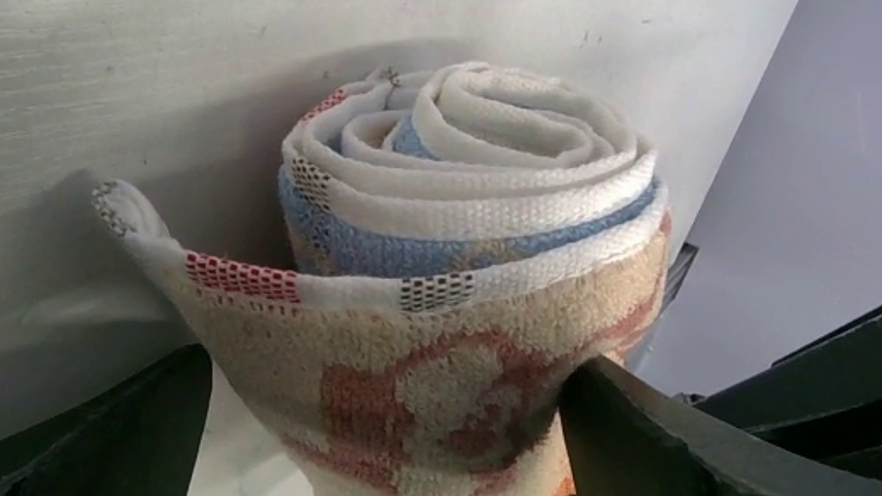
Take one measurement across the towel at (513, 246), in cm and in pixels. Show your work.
True size ≈ 8.9 cm
Endpoints: (267, 425), (650, 148)
Size in the image = √((650 − 267)² + (425 − 148)²) = 473 px
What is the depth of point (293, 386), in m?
0.113
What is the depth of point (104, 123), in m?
0.107
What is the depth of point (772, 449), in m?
0.088
